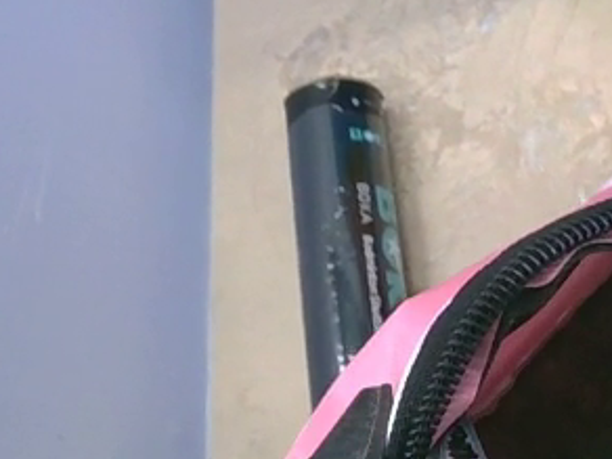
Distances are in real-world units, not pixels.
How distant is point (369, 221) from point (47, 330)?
0.743 ft

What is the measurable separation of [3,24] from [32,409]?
0.258 meters

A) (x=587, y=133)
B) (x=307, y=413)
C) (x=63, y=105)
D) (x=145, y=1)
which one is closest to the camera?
(x=587, y=133)

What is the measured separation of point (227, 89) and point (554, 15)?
0.284m

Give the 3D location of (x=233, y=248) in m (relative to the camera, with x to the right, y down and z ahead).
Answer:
(-0.054, 0.015, 0.655)

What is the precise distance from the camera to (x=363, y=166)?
1.760 ft

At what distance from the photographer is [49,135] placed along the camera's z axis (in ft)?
1.999

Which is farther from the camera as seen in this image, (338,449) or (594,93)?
(594,93)

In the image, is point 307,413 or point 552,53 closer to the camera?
point 552,53

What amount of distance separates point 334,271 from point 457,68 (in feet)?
0.568

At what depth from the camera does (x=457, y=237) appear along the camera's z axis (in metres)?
0.536

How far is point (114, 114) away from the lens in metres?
0.660

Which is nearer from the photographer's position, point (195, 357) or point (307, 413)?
point (307, 413)

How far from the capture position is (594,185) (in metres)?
0.486

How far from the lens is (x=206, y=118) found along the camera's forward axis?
0.706 meters

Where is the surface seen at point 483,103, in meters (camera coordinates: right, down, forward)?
(0.120, -0.086, 0.550)

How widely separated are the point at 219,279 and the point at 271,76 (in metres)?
0.167

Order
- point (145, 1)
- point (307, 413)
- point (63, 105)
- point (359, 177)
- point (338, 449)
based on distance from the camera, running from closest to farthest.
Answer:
point (338, 449) → point (359, 177) → point (307, 413) → point (63, 105) → point (145, 1)

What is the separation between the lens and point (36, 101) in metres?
0.608

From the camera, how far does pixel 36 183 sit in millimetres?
593

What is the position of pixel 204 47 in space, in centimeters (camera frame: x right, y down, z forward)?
(-8.3, -15.4, 72.8)

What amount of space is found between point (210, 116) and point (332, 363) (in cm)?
28.6

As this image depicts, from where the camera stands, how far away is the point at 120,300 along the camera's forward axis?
0.625 meters
